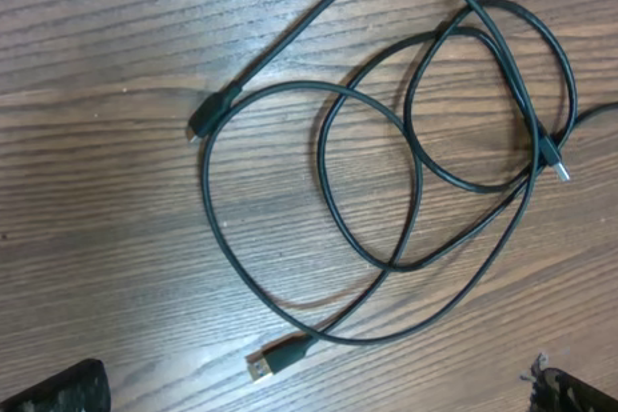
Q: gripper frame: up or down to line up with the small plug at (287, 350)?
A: down
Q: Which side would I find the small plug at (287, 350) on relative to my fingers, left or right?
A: left
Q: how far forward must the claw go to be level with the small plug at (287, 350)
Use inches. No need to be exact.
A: approx. 6 in
